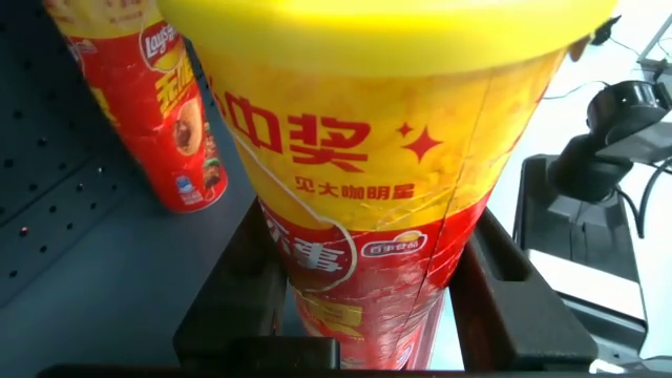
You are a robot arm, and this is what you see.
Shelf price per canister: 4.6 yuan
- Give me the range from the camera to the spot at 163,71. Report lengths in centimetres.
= 22.4
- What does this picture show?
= A black gripper holds a red and yellow canister with Chinese writing, with a similar Lay's canister behind it and some equipment on the right.
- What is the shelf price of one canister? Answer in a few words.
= 4.6 yuan
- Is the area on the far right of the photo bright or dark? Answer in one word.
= Bright
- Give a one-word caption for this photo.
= Grasping
